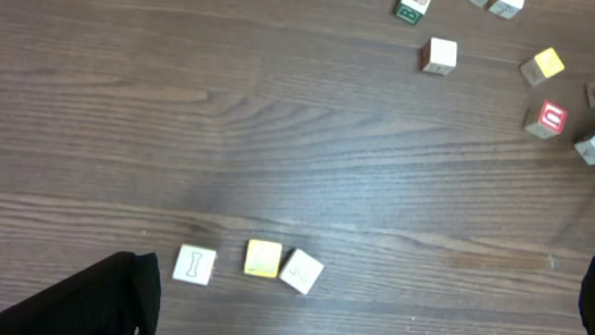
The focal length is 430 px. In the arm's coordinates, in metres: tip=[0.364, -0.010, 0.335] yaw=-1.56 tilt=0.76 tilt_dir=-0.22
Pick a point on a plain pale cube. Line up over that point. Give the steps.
Plain pale cube: at (302, 270)
Going straight down, the gripper lands at: (277, 257)
Error right in the image ≈ 0.023 m
Error up in the image ≈ -0.011 m
Image right, in the arm's axes = (cos(yaw), sin(yaw)) = (cos(-1.56), sin(-1.56)) = (0.011, -1.000)
Image up, in the arm's axes = (-sin(yaw), cos(yaw)) = (1.000, 0.011)
Move = error right * image right + error up * image up = 0.023 * (0.011, -1.000) + (-0.011) * (1.000, 0.011) = (-0.011, -0.023) m
Target = tip + move = (0.364, -0.010) + (-0.011, -0.023) = (0.353, -0.033) m
Distance to move = sqrt((-0.011)^2 + (-0.023)^2) = 0.025 m
Lined up before the move (within 0.02 m)? 0.025 >= 0.02, so no
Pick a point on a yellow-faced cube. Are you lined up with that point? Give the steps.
Yellow-faced cube: at (263, 250)
Going straight down, the gripper lands at: (277, 257)
Error right in the image ≈ -0.013 m
Error up in the image ≈ 0.006 m
Image right, in the arm's axes = (cos(yaw), sin(yaw)) = (cos(-1.56), sin(-1.56)) = (0.011, -1.000)
Image up, in the arm's axes = (-sin(yaw), cos(yaw)) = (1.000, 0.011)
Move = error right * image right + error up * image up = -0.013 * (0.011, -1.000) + 0.006 * (1.000, 0.011) = (0.006, 0.013) m
Target = tip + move = (0.364, -0.010) + (0.006, 0.013) = (0.370, 0.003) m
Distance to move = sqrt(0.006^2 + 0.013^2) = 0.014 m
Lined up (within 0.02 m)? 0.014 < 0.02, so yes
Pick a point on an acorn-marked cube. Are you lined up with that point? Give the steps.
Acorn-marked cube: at (415, 0)
Going straight down, the gripper lands at: (277, 257)
Error right in the image ≈ 0.138 m
Error up in the image ≈ 0.281 m
Image right, in the arm's axes = (cos(yaw), sin(yaw)) = (cos(-1.56), sin(-1.56)) = (0.011, -1.000)
Image up, in the arm's axes = (-sin(yaw), cos(yaw)) = (1.000, 0.011)
Move = error right * image right + error up * image up = 0.138 * (0.011, -1.000) + 0.281 * (1.000, 0.011) = (0.283, -0.135) m
Target = tip + move = (0.364, -0.010) + (0.283, -0.135) = (0.647, -0.145) m
Distance to move = sqrt(0.283^2 + (-0.135)^2) = 0.314 m
Lined up (within 0.02 m)? 0.314 >= 0.02, so no
